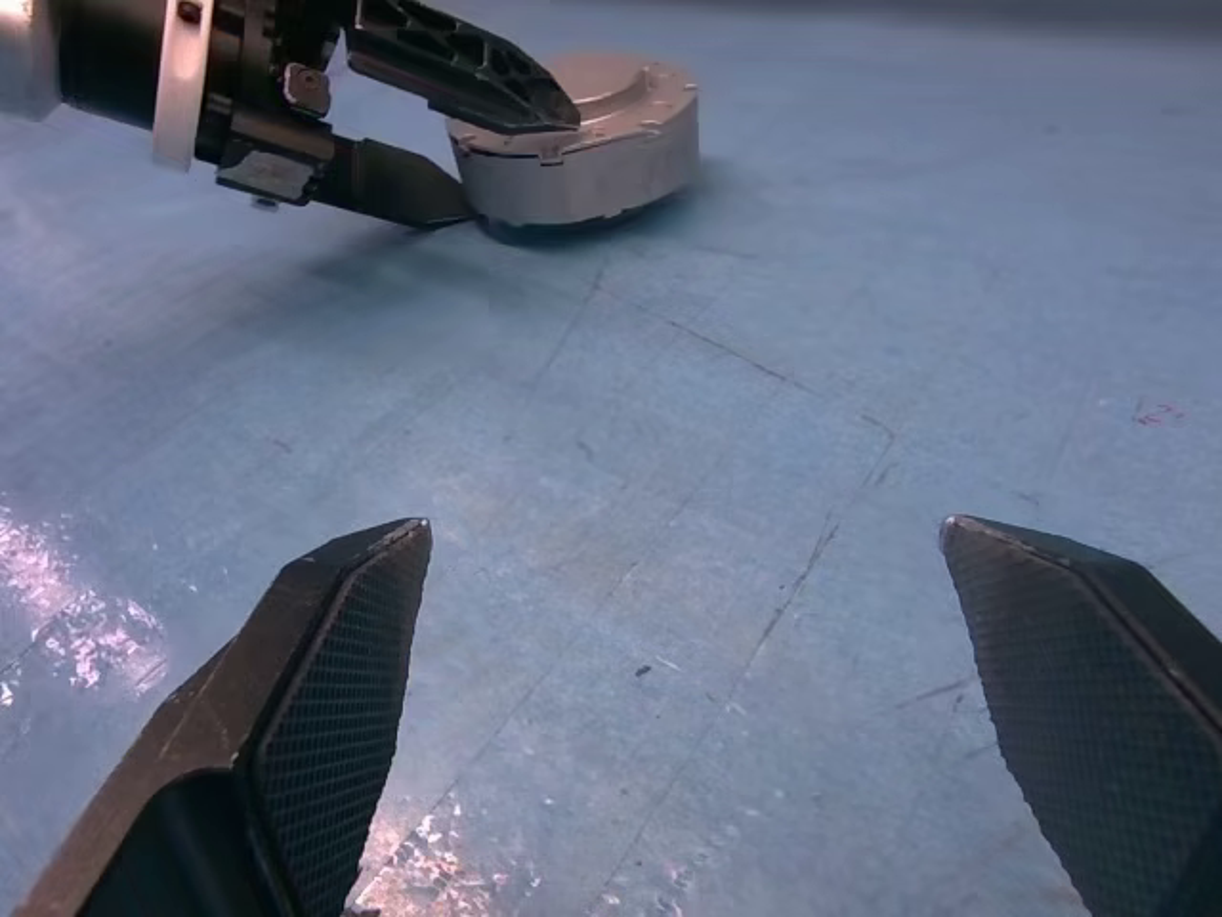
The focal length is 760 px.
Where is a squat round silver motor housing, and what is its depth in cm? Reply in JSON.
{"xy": [634, 151], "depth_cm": 25.5}
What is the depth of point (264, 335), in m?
0.264
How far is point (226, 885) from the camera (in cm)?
6.1
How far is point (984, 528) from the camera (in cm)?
9.4
